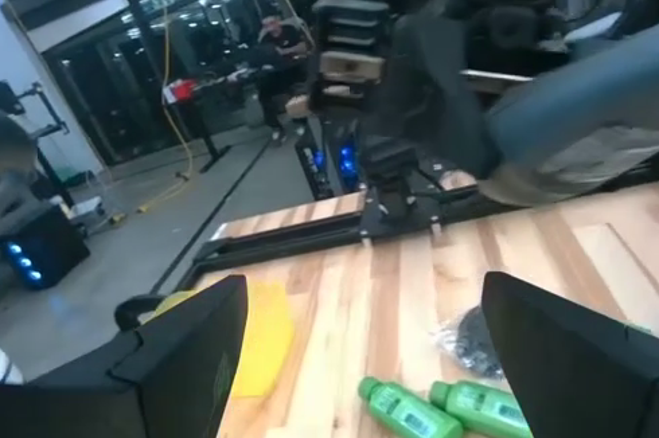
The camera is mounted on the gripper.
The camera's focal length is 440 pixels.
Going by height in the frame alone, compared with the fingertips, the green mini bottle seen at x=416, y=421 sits lower.
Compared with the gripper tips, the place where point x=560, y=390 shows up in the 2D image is lower.
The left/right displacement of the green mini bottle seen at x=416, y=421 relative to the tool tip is 60 mm to the right.
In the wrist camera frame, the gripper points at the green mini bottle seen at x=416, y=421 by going down.
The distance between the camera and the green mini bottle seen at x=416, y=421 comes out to 360 mm.
